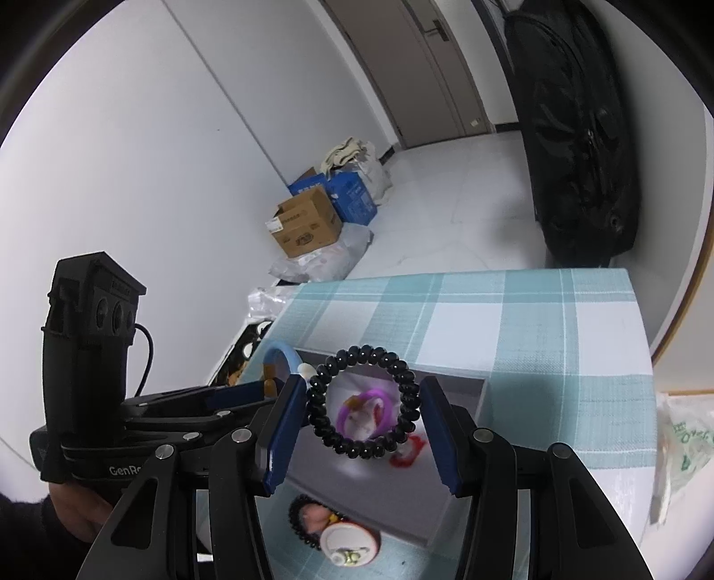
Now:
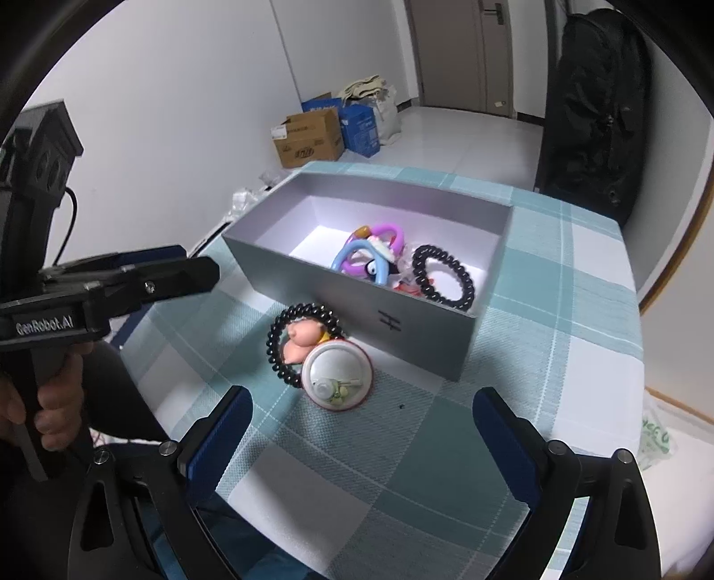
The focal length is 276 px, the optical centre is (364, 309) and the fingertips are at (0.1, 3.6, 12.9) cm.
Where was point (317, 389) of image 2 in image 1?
[333, 559]
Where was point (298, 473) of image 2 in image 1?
out of view
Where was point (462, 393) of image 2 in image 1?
[454, 548]
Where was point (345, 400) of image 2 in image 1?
[357, 562]
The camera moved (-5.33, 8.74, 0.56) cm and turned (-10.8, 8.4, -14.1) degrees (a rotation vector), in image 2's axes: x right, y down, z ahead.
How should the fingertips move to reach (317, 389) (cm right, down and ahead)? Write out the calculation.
Same point in image 1: (333, 559)
Lens distortion: too large to triangulate
Depth ≈ 14.3 cm
Right of the camera ≈ -2.5 cm
Down from the camera ≈ 4.3 cm
Offset = (right, down, depth) - fingertips = (-2.5, 4.3, 14.3) - (0.1, 3.6, 12.9) = (-2.6, 0.7, 1.4) cm
If I closed now, would that point be between the fingertips? maybe
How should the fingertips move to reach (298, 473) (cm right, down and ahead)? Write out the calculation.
Same point in image 1: out of view, so can't triangulate
Depth ≈ 13.0 cm
Right of the camera ≈ -3.6 cm
Down from the camera ≈ 9.1 cm
Offset = (right, down, depth) - fingertips = (-3.6, 9.1, 13.0) - (0.1, 3.6, 12.9) = (-3.7, 5.5, 0.1) cm
If I closed now, would that point be between the fingertips? no
